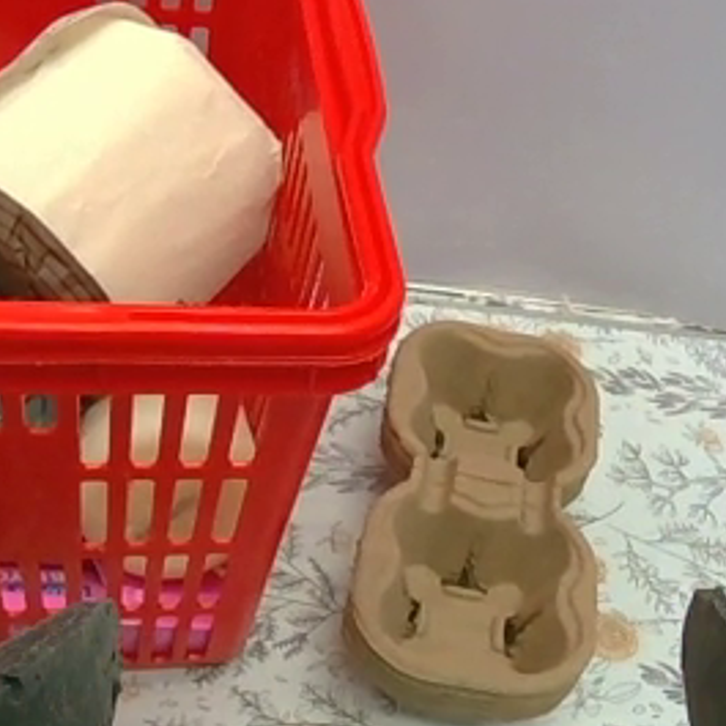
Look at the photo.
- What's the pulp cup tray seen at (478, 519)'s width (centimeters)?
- Just about 9.9 centimeters.
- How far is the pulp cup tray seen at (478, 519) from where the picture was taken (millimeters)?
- About 491 millimeters.
